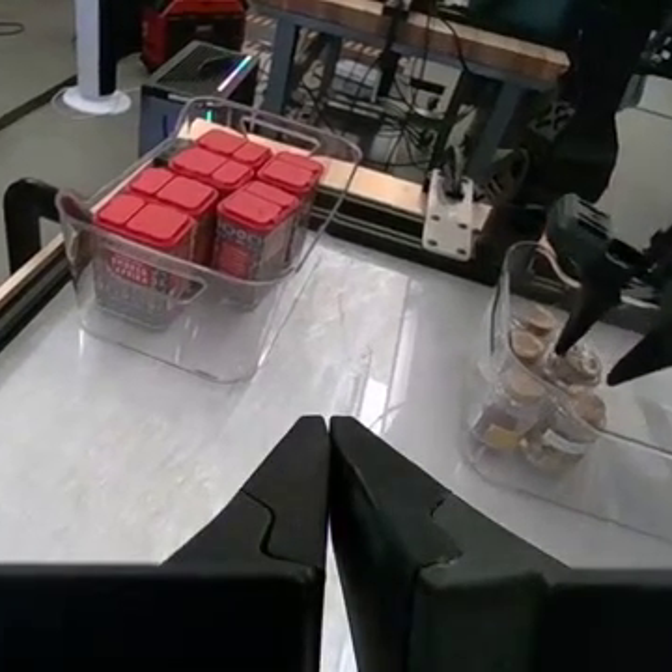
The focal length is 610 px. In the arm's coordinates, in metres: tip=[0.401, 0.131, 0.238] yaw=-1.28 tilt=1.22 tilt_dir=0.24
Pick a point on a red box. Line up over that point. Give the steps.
Red box: at (187, 195)
Where the gripper would land: below the image
Error right in the image ≈ -0.063 m
Error up in the image ≈ 0.372 m
Image right, in the arm's axes = (cos(yaw), sin(yaw)) = (cos(-1.28), sin(-1.28)) = (0.287, -0.958)
Image up, in the arm's axes = (-sin(yaw), cos(yaw)) = (0.958, 0.287)
Move = error right × image right + error up × image up = -0.063 × (0.287, -0.958) + 0.372 × (0.958, 0.287) = (0.338, 0.167) m
New position = tip + move = (0.401, 0.131) + (0.338, 0.167) = (0.739, 0.298) m
Length of the move = √(0.338² + 0.167²) = 0.377 m
Lined up already (within 0.02 m)? 0.377 ≥ 0.02, so no
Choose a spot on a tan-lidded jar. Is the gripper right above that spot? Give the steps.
Tan-lidded jar: at (516, 407)
Where the gripper would land: below the image
Error right in the image ≈ 0.192 m
Error up in the image ≈ 0.231 m
Image right, in the arm's axes = (cos(yaw), sin(yaw)) = (cos(-1.28), sin(-1.28)) = (0.287, -0.958)
Image up, in the arm's axes = (-sin(yaw), cos(yaw)) = (0.958, 0.287)
Move = error right × image right + error up × image up = 0.192 × (0.287, -0.958) + 0.231 × (0.958, 0.287) = (0.276, -0.118) m
New position = tip + move = (0.401, 0.131) + (0.276, -0.118) = (0.677, 0.013) m
Length of the move = √(0.276² + (-0.118)²) = 0.300 m
Lined up (within 0.02 m)? 0.300 ≥ 0.02, so no
